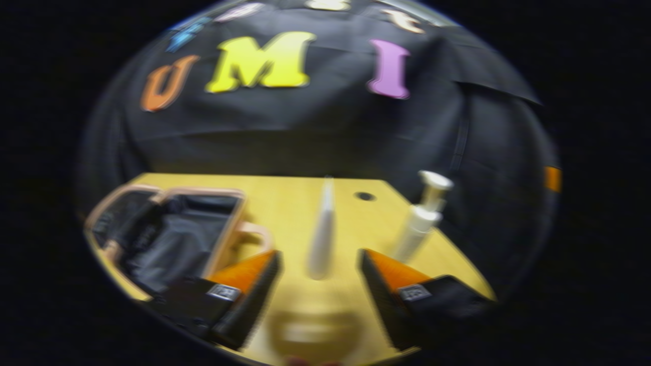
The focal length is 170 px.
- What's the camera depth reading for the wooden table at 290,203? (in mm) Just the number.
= 382
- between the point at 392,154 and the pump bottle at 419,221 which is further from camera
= point at 392,154
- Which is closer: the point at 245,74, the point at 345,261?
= point at 345,261
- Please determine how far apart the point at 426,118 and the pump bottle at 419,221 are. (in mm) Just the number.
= 538
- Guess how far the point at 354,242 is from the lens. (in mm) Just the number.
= 273
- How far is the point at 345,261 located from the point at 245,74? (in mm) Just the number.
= 611
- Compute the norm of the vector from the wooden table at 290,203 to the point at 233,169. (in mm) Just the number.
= 284
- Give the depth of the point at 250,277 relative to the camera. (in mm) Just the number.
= 84
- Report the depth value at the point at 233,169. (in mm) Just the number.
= 495
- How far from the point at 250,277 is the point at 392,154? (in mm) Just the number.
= 580
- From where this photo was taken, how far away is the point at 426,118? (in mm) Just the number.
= 477
